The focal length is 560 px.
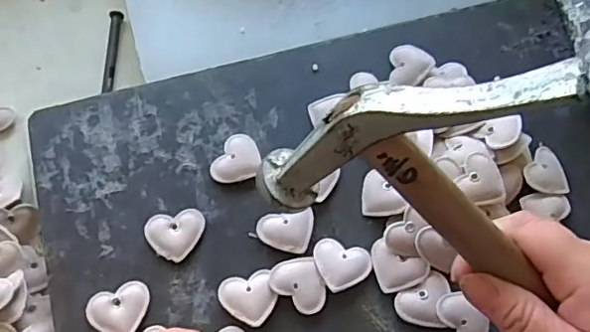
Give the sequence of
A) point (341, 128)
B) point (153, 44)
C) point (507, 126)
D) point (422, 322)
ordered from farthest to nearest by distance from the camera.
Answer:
point (153, 44) > point (507, 126) > point (422, 322) > point (341, 128)

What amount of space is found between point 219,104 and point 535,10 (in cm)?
23.6

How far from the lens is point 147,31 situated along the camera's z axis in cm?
39.0

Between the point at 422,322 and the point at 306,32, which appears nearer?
the point at 422,322

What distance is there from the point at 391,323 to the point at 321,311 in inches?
1.61

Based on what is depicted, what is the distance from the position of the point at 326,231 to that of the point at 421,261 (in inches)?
2.32

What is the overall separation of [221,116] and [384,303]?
15.6 centimetres

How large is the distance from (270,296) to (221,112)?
0.409ft

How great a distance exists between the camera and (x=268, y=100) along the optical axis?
36.8 centimetres

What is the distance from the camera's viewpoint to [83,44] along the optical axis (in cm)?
40.9

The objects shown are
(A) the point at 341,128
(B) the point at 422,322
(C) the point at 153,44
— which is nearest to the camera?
(A) the point at 341,128

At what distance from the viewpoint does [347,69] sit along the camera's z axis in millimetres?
378

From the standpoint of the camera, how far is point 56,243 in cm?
32.9

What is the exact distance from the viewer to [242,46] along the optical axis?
1.274 feet

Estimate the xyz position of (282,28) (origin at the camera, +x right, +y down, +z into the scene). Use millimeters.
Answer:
(-9, -98, 394)

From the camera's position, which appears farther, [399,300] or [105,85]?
[105,85]

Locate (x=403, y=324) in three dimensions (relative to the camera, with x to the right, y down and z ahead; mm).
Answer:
(62, 90, 315)

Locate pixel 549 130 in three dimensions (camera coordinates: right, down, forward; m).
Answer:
(0.170, -0.023, 0.370)

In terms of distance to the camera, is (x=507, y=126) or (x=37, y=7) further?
(x=37, y=7)

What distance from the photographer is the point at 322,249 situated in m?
0.328

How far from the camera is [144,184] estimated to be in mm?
345

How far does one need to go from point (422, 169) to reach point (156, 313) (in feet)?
0.579

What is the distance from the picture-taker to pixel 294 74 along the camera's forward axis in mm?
376
